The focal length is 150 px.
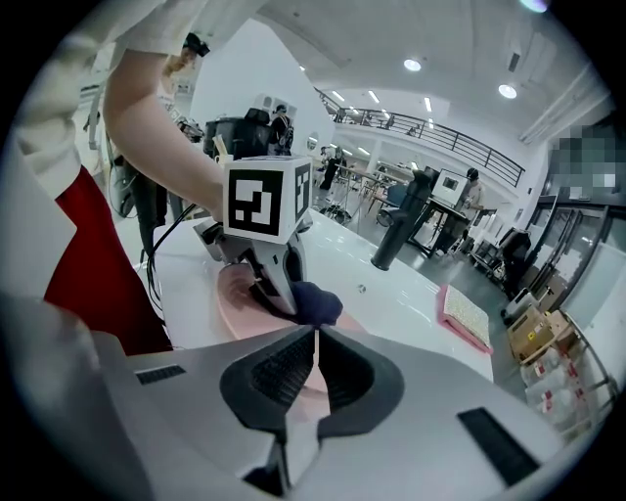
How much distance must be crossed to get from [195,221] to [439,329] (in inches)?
20.11

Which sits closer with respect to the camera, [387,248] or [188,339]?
[188,339]

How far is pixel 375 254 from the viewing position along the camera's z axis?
0.31 meters

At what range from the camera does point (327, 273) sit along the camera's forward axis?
0.26 metres

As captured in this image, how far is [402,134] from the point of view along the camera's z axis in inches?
145.11

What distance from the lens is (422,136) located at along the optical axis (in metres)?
3.40

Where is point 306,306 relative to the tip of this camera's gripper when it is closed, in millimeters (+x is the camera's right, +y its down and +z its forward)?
(-6, 18, 83)

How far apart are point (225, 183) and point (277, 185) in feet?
0.16

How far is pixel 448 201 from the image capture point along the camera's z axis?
61.15 inches

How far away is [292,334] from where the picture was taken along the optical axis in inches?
3.58

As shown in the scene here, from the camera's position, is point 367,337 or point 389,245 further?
point 389,245

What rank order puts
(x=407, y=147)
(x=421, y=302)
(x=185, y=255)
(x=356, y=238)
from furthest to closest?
(x=407, y=147) → (x=356, y=238) → (x=421, y=302) → (x=185, y=255)

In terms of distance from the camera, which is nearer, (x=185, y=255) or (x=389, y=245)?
(x=185, y=255)

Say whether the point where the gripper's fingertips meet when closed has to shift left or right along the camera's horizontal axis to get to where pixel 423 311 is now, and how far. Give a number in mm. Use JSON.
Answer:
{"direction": "right", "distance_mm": 198}

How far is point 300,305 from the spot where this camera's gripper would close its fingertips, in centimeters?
8.7

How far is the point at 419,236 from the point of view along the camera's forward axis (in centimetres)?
239.4

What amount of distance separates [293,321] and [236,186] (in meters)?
0.17

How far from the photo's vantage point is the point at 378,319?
205 millimetres

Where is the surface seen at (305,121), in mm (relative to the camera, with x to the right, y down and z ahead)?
(-302, -3649, 3305)

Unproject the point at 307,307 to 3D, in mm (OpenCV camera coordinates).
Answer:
(-12, 72, 189)

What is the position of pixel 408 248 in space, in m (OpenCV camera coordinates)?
(1.443, -0.083, 2.114)

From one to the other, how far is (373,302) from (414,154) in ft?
18.44

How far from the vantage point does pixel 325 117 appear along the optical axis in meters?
3.76

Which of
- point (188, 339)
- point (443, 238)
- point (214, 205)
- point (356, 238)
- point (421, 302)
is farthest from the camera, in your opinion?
point (443, 238)

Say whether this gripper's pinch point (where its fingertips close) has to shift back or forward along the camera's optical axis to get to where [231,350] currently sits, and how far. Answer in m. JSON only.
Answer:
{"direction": "back", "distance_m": 0.048}

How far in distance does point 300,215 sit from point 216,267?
153 mm

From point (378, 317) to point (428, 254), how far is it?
7.920 feet
